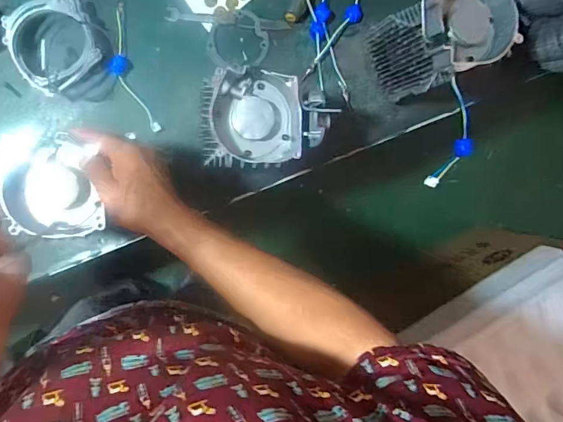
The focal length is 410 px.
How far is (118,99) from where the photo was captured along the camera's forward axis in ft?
2.055

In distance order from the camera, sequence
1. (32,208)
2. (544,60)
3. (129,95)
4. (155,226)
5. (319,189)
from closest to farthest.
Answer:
1. (155,226)
2. (32,208)
3. (129,95)
4. (544,60)
5. (319,189)

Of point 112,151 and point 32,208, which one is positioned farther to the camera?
point 32,208

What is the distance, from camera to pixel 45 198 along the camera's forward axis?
485 millimetres

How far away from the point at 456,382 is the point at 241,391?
169 millimetres

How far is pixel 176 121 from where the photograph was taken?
0.649 meters

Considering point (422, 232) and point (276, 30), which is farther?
point (422, 232)

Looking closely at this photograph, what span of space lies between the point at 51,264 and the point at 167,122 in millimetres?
295

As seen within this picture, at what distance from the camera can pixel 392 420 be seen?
0.890 feet

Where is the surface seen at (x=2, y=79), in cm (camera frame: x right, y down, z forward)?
(-43.3, -20.4, 58.5)

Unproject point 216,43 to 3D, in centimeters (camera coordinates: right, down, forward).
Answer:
(-10.9, -27.9, 65.3)

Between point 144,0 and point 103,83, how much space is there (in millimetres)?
149

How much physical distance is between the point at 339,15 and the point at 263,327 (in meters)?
0.534

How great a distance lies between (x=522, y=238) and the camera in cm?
144.0

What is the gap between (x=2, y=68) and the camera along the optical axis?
1.901 feet

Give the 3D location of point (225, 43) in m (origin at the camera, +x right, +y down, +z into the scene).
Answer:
(-0.095, -0.280, 0.657)

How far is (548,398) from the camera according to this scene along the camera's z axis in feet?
3.405

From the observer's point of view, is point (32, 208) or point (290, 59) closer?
point (32, 208)

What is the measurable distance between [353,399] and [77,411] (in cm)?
18.4

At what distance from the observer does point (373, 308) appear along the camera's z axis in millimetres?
1756

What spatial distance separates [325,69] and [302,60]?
0.045m

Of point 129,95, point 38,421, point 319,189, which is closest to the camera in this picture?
point 38,421

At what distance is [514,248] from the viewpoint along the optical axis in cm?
140.7
